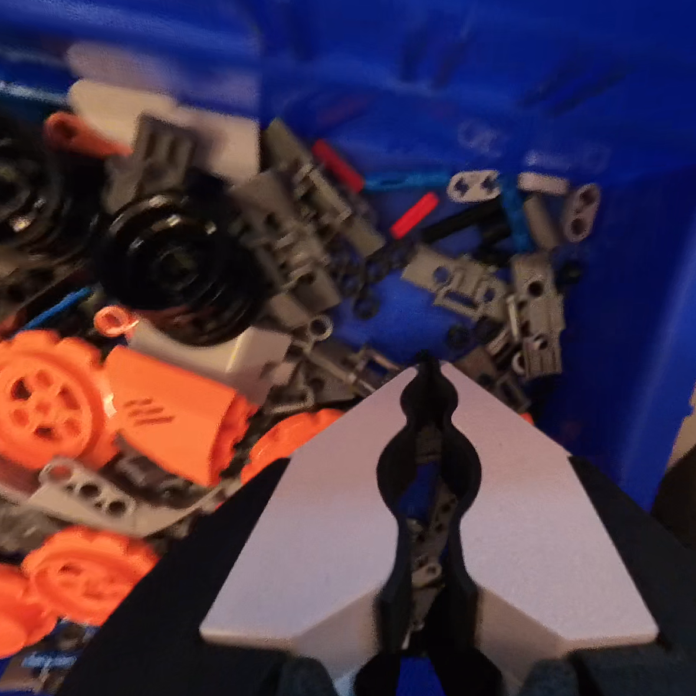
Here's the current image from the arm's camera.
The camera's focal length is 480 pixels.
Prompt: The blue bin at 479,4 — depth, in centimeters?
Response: 6.5 centimeters from the camera.

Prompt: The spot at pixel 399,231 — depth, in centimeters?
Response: 14.2 centimeters from the camera.

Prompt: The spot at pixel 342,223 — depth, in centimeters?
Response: 13.8 centimeters from the camera.

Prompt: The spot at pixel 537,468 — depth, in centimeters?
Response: 8.4 centimeters from the camera.

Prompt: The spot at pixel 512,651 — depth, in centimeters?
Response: 5.9 centimeters from the camera.

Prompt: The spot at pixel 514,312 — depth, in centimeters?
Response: 14.3 centimeters from the camera.

